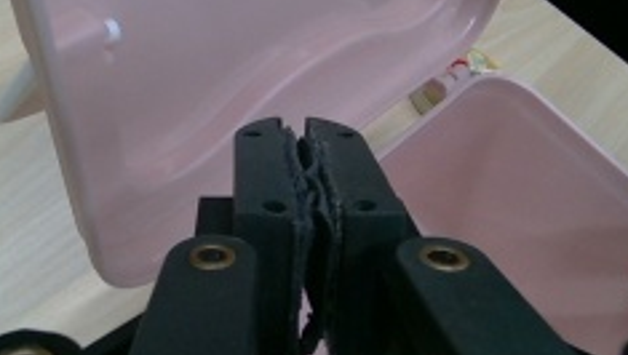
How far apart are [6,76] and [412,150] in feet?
0.82

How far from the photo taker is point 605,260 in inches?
12.10

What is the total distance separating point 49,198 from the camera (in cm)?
31.1

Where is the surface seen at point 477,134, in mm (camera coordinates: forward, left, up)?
(312, -83, 23)

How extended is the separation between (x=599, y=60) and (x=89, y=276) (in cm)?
46.3

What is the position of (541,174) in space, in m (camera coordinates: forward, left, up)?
(0.305, -0.112, 0.002)

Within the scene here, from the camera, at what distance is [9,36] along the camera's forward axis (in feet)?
1.15

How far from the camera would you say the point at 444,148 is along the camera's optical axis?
1.041ft

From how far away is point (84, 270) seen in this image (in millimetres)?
299

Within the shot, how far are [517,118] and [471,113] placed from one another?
21 millimetres

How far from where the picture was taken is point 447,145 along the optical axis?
316 mm

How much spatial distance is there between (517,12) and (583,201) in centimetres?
28.9

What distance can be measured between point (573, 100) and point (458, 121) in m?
0.24

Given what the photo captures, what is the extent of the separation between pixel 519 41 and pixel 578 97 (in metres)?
0.07

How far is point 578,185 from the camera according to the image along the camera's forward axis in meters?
0.29

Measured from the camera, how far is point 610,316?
32.2 cm

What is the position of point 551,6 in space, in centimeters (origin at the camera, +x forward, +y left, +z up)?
(55.7, -21.9, 16.0)

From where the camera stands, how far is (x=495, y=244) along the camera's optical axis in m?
0.35
